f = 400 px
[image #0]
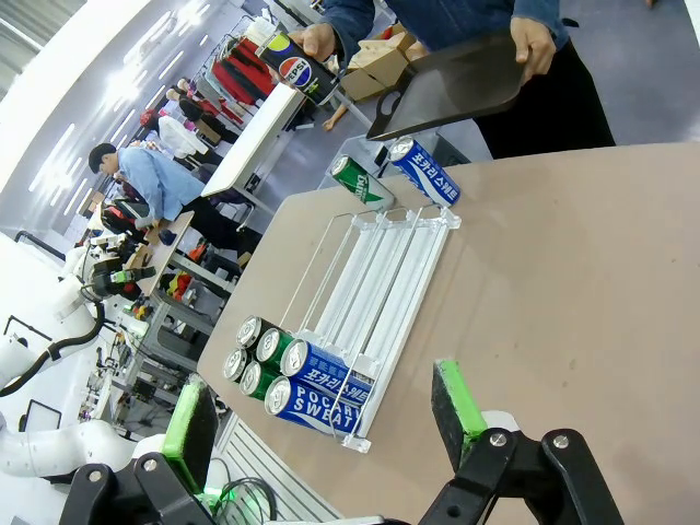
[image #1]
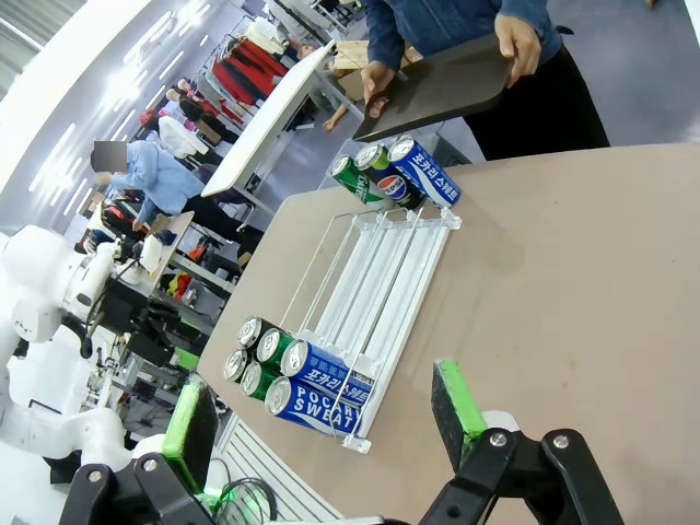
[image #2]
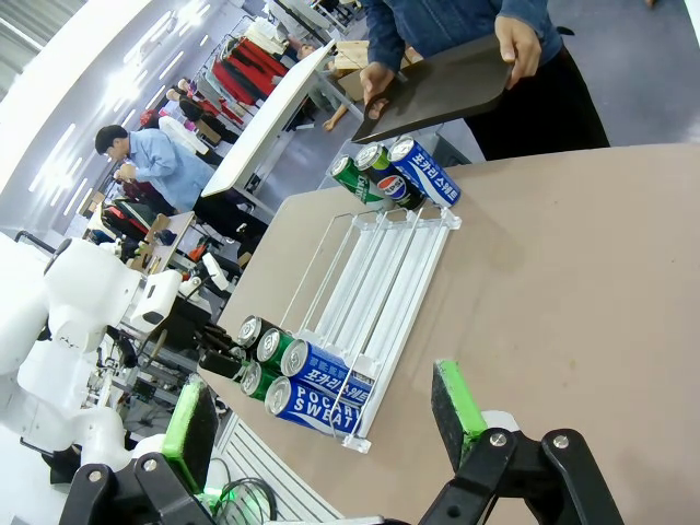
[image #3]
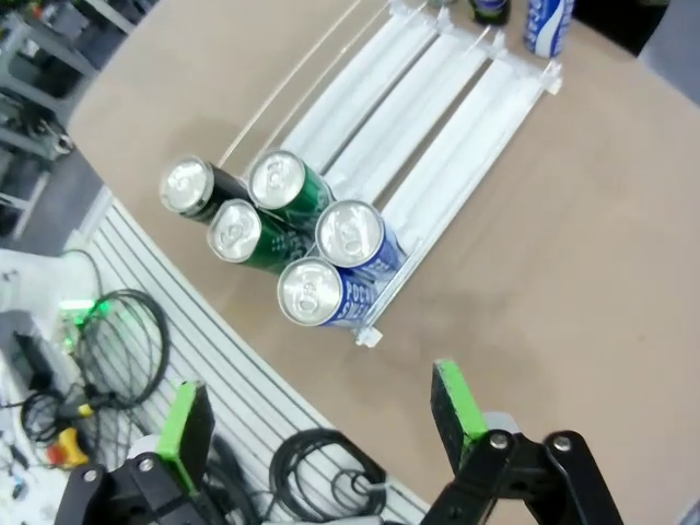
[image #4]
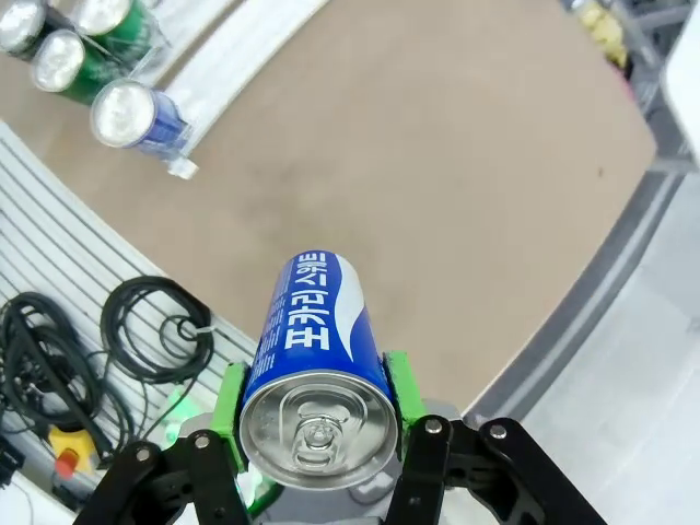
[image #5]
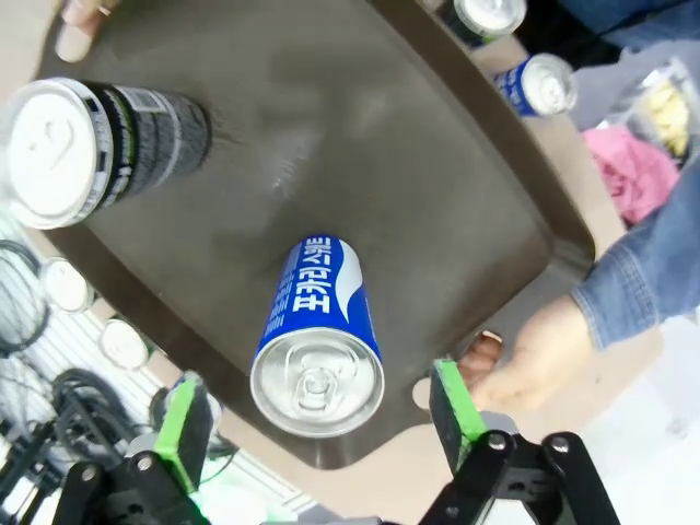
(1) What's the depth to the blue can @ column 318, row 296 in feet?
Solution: It's 0.6 feet away.
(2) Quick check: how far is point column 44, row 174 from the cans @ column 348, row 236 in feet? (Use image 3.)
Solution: Around 8.4 feet.
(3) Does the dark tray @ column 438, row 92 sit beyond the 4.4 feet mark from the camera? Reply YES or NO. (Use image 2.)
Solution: NO
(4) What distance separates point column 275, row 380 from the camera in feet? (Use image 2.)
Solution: Its depth is about 1.8 feet.
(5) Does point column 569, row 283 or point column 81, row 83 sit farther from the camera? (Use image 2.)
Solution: Point column 81, row 83, I'd say.
